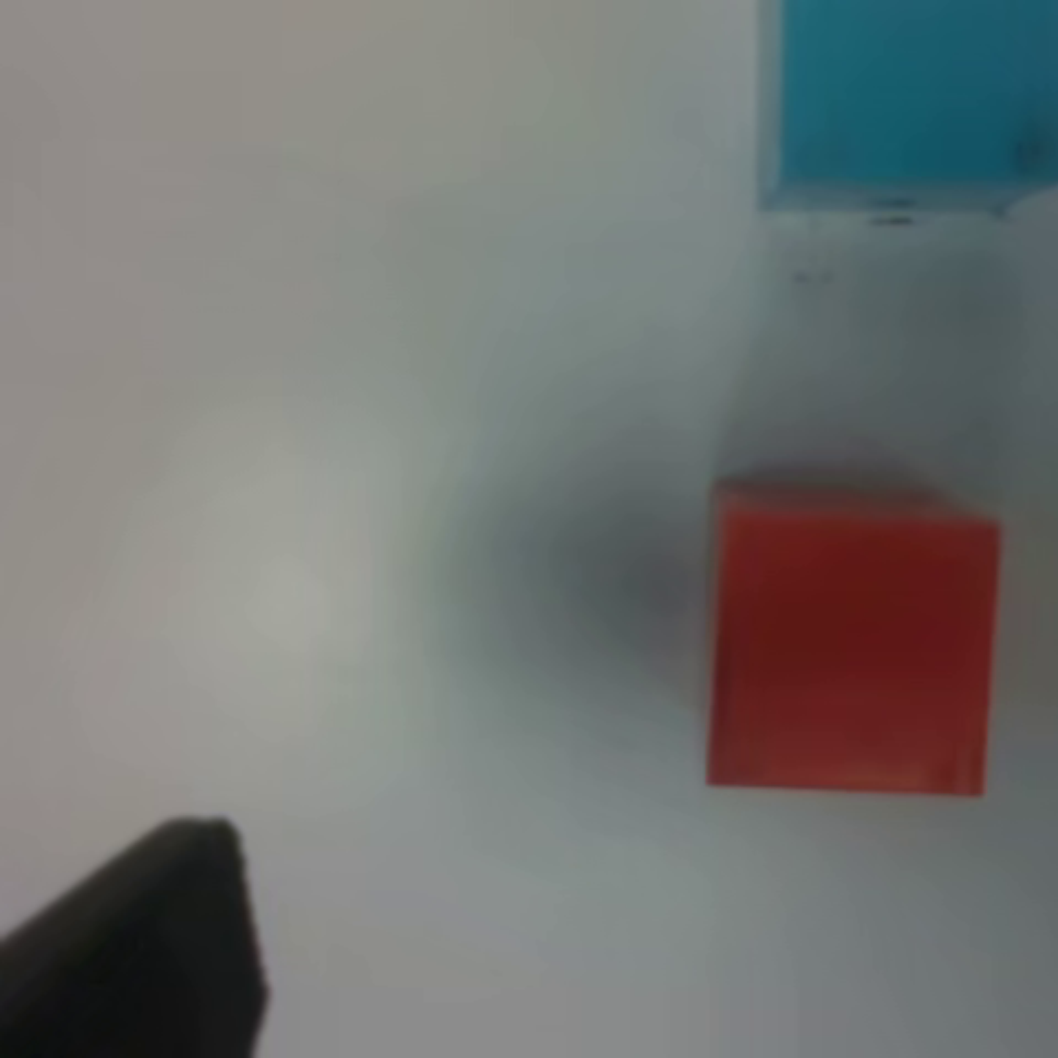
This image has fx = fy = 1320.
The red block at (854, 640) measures 3.8 cm across.
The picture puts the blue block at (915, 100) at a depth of 17.1 cm.
